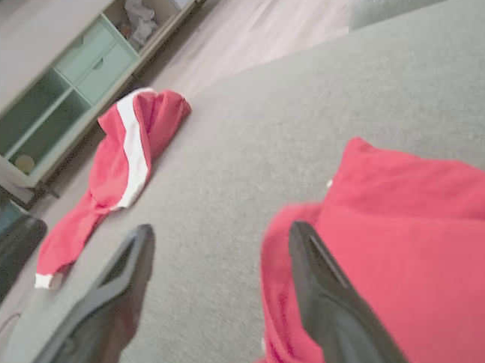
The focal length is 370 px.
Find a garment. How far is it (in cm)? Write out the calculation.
Pixel: (142, 120)
Endpoints: (38, 287), (157, 94)
Size in pixels = sqrt((157 - 38)^2 + (287 - 94)^2) = 227 px
Real size: about 27.5 cm
Distance = focal length * real size / size in pixels = 370 * 27.5 / 227 = 44.8 cm
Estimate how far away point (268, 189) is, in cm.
26.5
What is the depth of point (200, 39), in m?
2.31
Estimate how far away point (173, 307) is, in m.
0.26
